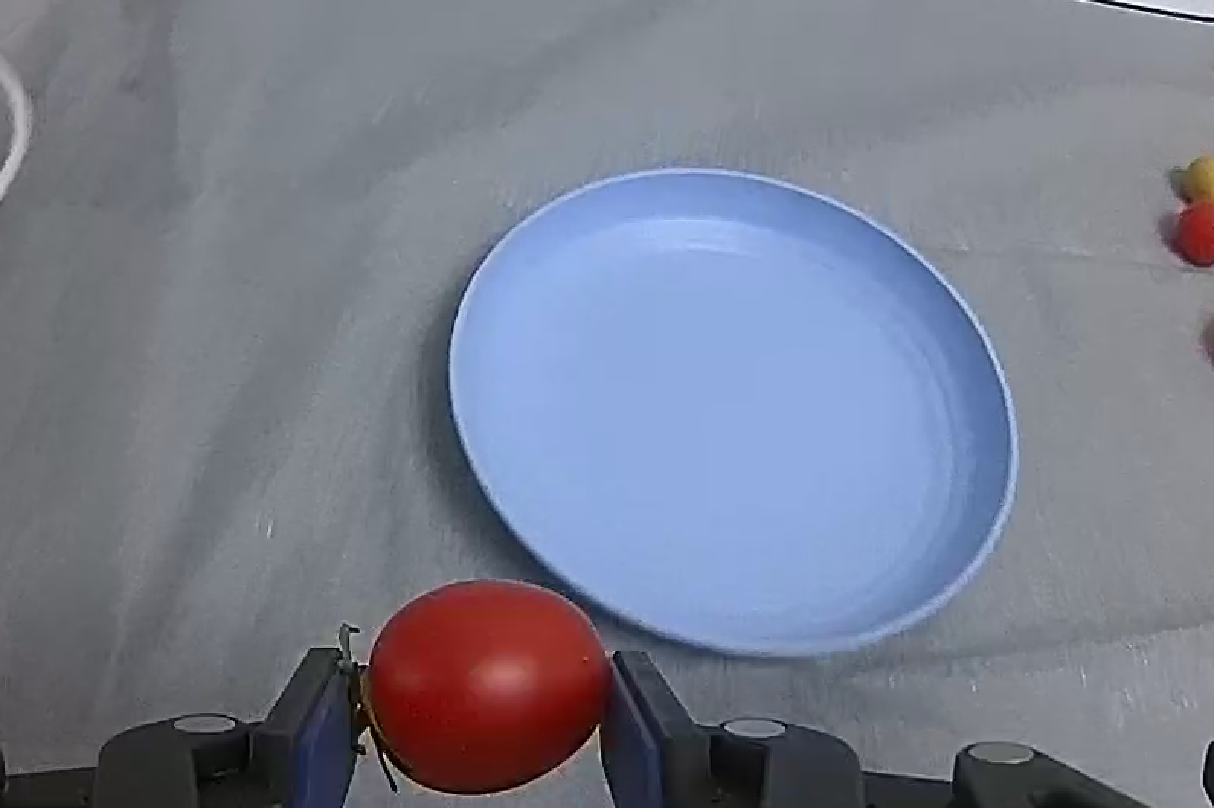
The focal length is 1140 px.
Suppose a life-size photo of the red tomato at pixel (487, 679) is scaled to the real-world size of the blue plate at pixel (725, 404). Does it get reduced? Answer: no
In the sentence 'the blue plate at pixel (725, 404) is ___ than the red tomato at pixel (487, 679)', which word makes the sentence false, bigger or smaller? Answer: smaller
